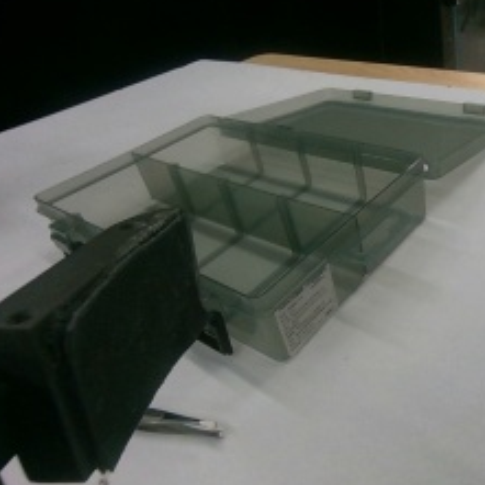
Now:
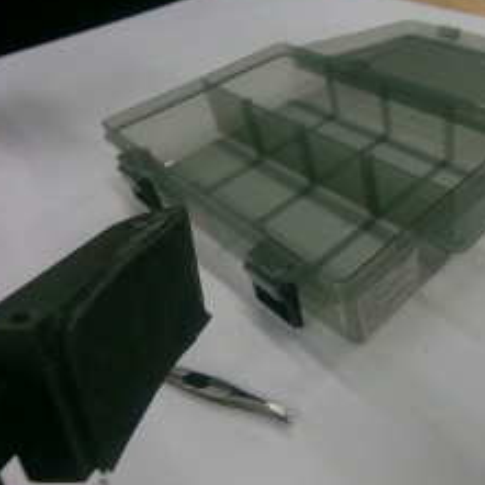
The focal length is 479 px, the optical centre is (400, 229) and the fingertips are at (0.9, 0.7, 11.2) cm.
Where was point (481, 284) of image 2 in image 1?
[395, 297]
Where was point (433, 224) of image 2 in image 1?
[341, 246]
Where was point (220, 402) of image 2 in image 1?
[151, 430]
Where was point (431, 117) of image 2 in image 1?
[342, 164]
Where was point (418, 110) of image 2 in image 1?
[329, 159]
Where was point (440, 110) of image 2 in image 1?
[348, 156]
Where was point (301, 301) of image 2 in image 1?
[229, 330]
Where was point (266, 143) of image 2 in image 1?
[196, 204]
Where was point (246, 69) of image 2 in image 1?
[176, 140]
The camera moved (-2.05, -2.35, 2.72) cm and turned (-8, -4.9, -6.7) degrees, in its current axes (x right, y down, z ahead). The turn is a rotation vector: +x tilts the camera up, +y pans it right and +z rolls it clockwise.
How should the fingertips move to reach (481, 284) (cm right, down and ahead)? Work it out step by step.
Same point in image 1: (395, 297)
Lens distortion: small
With the camera's turn undone = (395, 297) rotated by (8, 4.9, 6.7) degrees = (432, 231)
Shift in y = 231 - 284 = -53 px
Pixels from centre = 231 - 229 = 2 px
Depth = (focal length * move down - pixels from centre * move ahead) / shift = (479 * (-2.35) - 2 * 2.72) / (-53) = (-1125.65 - 5.44) / (-53) = -1131.09 / (-53) = 21.3 cm
Right of the camera = (x - centre x) * depth / focal length = (481 - 400) * 21.3 / 479 = 3.6 cm
Down from the camera = (y - centre y) * depth / focal length = (284 - 229) * 21.3 / 479 = 2.4 cm
Offset = (right, down, depth) - fingertips = (3.6, 2.4, 21.3) - (0.9, 0.7, 11.2) = (2.7, 1.7, 10.1) cm
Would the fingertips close on that exact spot? no
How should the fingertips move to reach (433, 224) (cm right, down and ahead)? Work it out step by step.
Same point in image 1: (341, 246)
Lens distortion: small
With the camera's turn undone = (341, 246) rotated by (8, 4.9, 6.7) degrees = (384, 175)
Shift in x = 384 - 433 = -49 px
Pixels from centre = 384 - 400 = -16 px
Depth = (focal length * move right - pixels from centre * move ahead) / shift = (479 * (-2.05) - (-16) * 2.72) / (-49) = (-981.95 - (-43.52)) / (-49) = -938.43 / (-49) = 19.2 cm
Right of the camera = (x - centre x) * depth / focal length = (433 - 400) * 19.2 / 479 = 1.3 cm
Down from the camera = (y - centre y) * depth / focal length = (224 - 229) * 19.2 / 479 = -0.2 cm
Offset = (right, down, depth) - fingertips = (1.3, -0.2, 19.2) - (0.9, 0.7, 11.2) = (0.4, -0.9, 8.0) cm
Would the fingertips close on that exact spot? no
